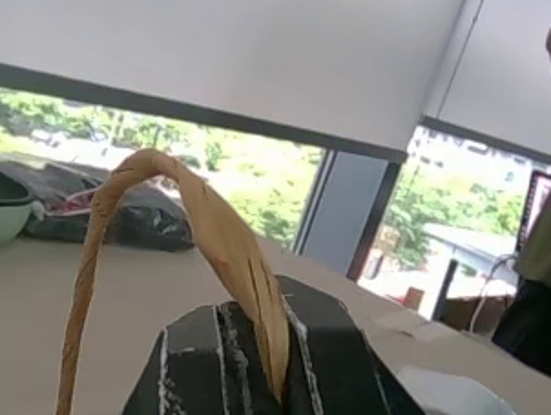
### depth from camera for pixel (92, 50)
Tell me briefly.
Estimated at 0.982 meters.

### Is pixel (283, 410) further back in the scene than pixel (343, 95)? True or false?
false

### What is the Euclidean distance between pixel (343, 95) and pixel (42, 86)? Tell me briefly.
Best guess: 0.650 meters.

### Could you work out the distance between pixel (92, 50) and pixel (110, 66)? Tell me briefly.
Best guess: 0.040 meters.

### Next, the distance between pixel (228, 357) and pixel (283, 410). Tell me briefly.
Straight line: 0.008 meters.

### Given 0.5 meters, is pixel (42, 86) nearer the camera than that? True or false?
false

